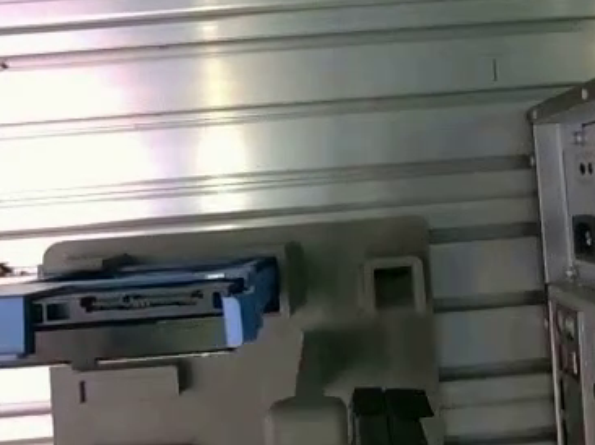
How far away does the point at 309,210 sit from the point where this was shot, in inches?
14.7
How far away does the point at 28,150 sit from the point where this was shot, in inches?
15.0
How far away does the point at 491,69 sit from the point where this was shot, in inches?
14.3
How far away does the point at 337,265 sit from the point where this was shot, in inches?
14.5
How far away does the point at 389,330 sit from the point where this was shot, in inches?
14.5
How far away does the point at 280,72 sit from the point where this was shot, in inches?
14.6
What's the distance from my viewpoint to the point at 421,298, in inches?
12.9
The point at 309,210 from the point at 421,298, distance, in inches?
3.4
